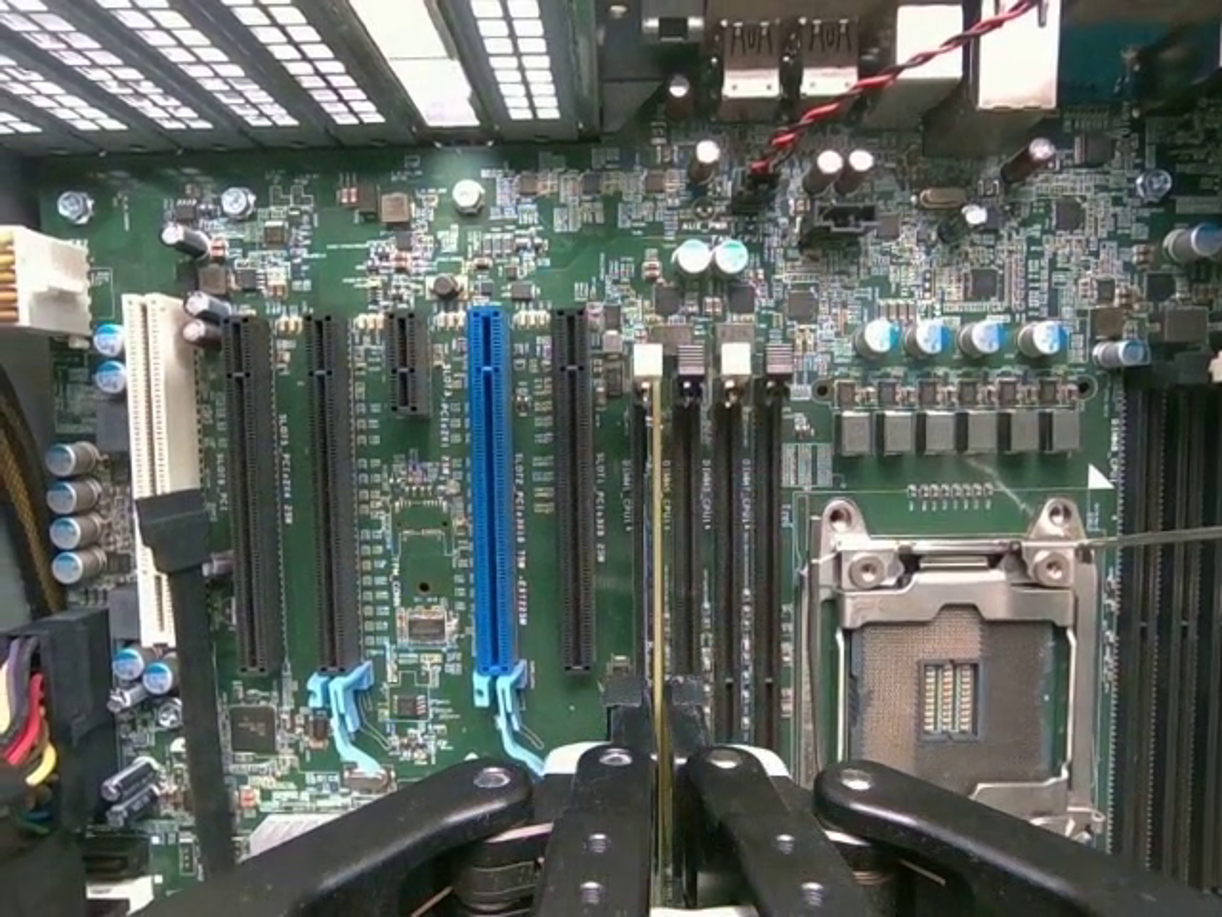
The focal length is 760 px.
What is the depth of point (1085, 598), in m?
0.19
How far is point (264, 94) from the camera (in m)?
0.16
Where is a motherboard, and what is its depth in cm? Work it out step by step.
Position in the image: (537, 425)
Edges: (71, 520), (1123, 467)
Span in pixels = √((1123 − 71)² + (520 − 467)²) = 1053 px
Real span ≈ 27.0 cm
Depth = focal length × real span ÷ span in pixels = 760 × 27.0 ÷ 1053 = 19.5 cm
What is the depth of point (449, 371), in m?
0.19
